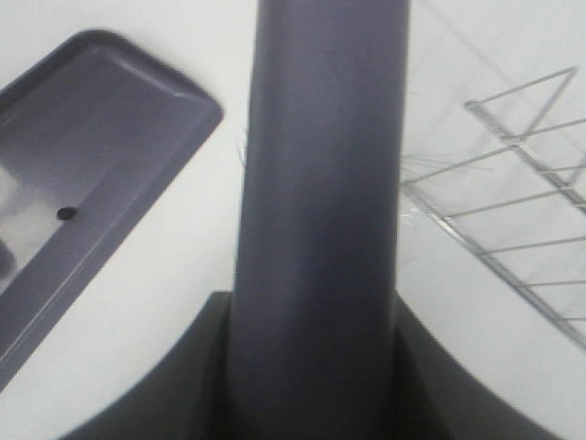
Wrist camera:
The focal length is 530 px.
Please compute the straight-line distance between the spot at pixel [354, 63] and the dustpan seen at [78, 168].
24.8 centimeters.
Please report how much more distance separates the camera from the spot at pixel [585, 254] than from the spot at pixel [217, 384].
30.1 centimeters.
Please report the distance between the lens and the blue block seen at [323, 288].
This image doesn't seem to have a blue block in it.
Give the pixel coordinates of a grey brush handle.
[321, 190]
